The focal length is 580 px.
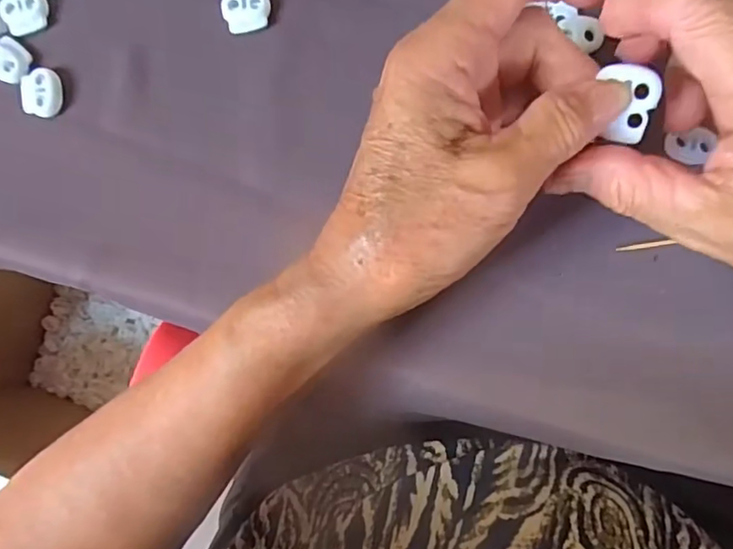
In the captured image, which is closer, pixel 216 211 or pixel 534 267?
pixel 534 267

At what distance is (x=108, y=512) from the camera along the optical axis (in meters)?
0.22

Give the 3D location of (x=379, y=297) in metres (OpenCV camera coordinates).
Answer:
(0.004, 0.008, 0.186)

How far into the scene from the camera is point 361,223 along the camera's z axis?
0.18 m

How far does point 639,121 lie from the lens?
0.653 ft

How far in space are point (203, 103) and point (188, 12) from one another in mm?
41

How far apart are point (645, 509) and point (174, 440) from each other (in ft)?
0.72

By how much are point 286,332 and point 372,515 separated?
4.83 inches

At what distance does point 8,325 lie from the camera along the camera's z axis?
759 mm

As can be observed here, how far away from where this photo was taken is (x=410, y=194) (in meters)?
0.18

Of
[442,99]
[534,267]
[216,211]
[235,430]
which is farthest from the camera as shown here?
[216,211]

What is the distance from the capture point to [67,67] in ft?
0.98

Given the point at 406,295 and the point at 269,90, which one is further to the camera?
the point at 269,90

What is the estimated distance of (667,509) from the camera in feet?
0.90

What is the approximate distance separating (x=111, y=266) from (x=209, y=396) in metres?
0.11

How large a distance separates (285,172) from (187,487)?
14.5 centimetres

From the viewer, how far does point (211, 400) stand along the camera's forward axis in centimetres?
20.9

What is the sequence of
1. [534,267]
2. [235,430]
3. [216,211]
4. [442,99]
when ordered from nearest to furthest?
[442,99] < [235,430] < [534,267] < [216,211]

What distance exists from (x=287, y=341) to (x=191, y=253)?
11.0 centimetres

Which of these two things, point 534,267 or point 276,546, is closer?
point 534,267

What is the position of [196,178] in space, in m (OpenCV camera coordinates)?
(-0.081, -0.045, 0.289)

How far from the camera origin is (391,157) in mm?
182

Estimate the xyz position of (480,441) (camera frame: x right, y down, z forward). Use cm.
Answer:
(5.9, 8.6, 28.9)
